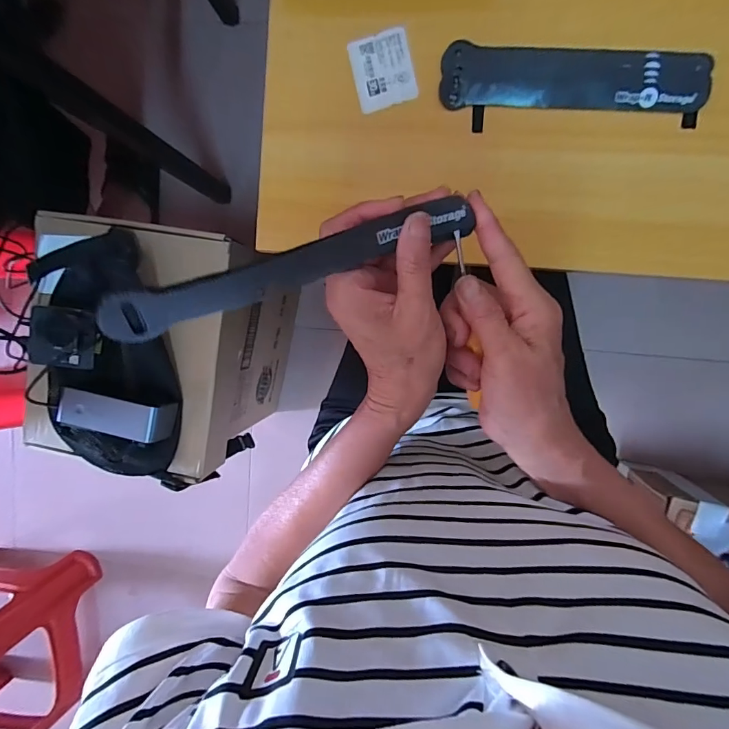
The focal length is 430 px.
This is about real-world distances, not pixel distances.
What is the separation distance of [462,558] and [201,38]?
1.055m

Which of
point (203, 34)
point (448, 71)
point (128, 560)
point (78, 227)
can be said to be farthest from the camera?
point (128, 560)

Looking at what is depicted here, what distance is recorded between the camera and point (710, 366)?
0.827 m

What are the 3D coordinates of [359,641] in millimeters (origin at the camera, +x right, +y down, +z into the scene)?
(-2, 114, 176)

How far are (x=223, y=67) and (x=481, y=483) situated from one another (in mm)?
951

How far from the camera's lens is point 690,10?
13.83 inches

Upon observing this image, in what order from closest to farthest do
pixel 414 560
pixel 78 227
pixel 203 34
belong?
pixel 414 560 → pixel 78 227 → pixel 203 34

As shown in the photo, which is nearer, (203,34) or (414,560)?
(414,560)

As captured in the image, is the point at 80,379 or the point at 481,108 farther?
the point at 80,379

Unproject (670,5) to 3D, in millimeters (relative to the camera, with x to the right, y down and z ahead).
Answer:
(256, -301, 357)

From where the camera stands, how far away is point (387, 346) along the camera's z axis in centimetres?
23.5

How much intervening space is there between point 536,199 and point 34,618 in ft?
4.034

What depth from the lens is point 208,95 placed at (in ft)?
2.859

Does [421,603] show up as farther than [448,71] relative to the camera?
No

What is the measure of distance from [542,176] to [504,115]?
0.196 feet

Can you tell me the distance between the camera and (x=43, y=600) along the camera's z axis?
0.939m

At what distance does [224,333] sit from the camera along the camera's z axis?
56.3 cm

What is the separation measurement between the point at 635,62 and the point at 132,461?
2.148 feet

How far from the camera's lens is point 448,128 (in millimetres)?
356

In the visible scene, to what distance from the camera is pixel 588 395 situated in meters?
0.469

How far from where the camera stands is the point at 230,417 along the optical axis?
692 millimetres

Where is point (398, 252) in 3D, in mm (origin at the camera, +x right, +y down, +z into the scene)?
(18, -61, 231)

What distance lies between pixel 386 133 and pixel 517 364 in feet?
0.818
